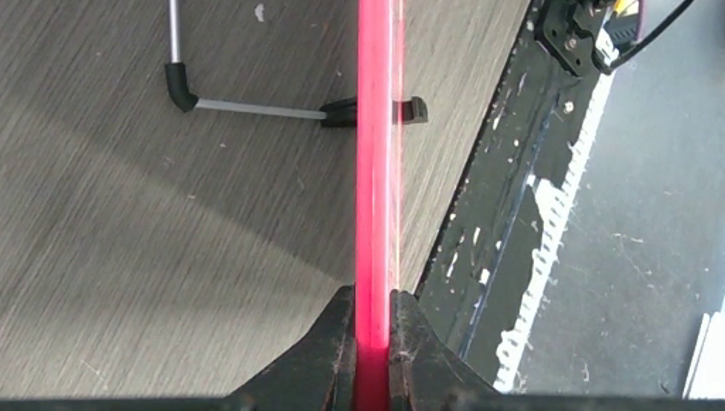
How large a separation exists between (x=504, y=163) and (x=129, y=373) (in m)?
0.32

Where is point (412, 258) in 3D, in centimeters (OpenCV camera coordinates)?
(3.6, 3.8, 43.5)

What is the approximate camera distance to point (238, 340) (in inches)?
13.92

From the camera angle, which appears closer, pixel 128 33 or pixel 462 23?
pixel 128 33

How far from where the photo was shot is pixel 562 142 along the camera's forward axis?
21.28 inches

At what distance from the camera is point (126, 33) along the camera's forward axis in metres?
0.32

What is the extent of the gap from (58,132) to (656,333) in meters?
0.60

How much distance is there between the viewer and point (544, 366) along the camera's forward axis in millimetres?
521

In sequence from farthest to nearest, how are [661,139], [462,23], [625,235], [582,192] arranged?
[661,139] → [625,235] → [582,192] → [462,23]

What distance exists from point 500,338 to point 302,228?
0.20m

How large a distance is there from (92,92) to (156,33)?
4.7 cm

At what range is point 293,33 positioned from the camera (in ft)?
1.24

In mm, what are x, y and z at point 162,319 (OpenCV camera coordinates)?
(-107, 61, 328)

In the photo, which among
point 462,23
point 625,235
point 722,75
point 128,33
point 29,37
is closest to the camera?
point 29,37

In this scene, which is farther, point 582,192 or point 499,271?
point 582,192

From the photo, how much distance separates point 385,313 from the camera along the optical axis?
106 mm

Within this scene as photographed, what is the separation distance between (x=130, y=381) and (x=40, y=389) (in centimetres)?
4.2

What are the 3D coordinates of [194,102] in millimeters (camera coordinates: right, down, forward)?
(-91, -56, 338)

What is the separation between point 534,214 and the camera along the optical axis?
51.6 centimetres

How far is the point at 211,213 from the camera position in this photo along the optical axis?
1.134 ft

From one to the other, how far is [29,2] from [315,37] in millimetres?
158

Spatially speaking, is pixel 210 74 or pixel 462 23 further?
pixel 462 23

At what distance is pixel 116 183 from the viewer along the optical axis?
0.32m
